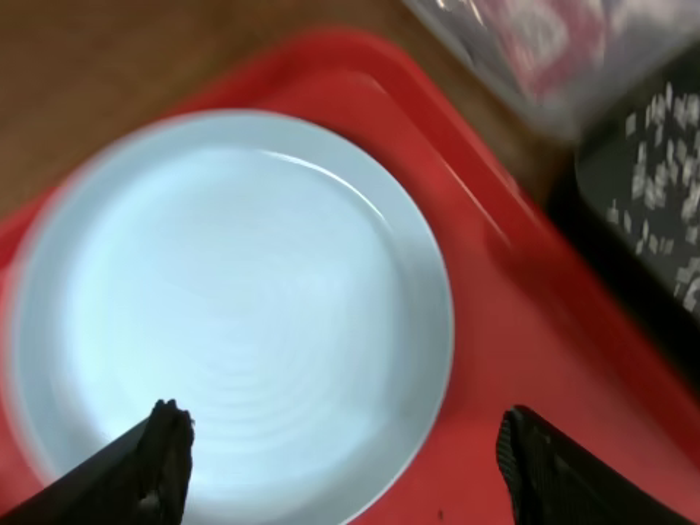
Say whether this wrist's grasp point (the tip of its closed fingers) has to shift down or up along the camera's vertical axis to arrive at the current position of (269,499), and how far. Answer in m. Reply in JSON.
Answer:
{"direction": "down", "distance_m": 0.065}

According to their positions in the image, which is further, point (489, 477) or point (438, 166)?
point (438, 166)

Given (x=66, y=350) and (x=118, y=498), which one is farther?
(x=66, y=350)

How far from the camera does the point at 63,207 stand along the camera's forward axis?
7.98 inches

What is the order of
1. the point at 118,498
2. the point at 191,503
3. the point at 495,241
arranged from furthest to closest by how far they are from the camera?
the point at 495,241 > the point at 191,503 > the point at 118,498

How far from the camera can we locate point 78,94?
0.777 feet

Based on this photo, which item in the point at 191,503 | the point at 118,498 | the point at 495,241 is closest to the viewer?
the point at 118,498

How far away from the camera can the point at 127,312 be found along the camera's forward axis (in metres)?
0.21

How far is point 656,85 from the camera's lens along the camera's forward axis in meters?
0.24

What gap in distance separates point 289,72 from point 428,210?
0.316ft

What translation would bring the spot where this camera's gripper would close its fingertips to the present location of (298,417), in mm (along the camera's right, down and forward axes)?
(-21, 33, 109)

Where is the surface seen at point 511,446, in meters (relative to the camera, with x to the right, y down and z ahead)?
(0.030, 0.035, 0.089)

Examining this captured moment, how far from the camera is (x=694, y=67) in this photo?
244mm

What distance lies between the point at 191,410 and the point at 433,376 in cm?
10.6

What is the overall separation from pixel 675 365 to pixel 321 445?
0.521ft

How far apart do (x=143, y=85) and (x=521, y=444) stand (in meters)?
0.24

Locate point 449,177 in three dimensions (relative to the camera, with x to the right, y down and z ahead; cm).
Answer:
(4.9, -4.2, 23.1)

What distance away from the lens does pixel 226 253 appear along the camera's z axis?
21.6 centimetres

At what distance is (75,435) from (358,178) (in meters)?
0.16

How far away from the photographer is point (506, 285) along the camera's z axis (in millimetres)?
222

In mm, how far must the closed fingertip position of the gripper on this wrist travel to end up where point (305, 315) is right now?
119

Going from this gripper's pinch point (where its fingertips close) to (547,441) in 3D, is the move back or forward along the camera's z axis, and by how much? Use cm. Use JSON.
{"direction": "back", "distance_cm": 2.0}

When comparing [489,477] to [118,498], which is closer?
[118,498]

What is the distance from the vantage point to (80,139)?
0.762ft

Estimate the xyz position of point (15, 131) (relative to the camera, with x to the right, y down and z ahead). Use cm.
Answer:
(-16.7, -6.5, 23.3)

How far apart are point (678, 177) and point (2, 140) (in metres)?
0.34

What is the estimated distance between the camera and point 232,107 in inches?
8.98
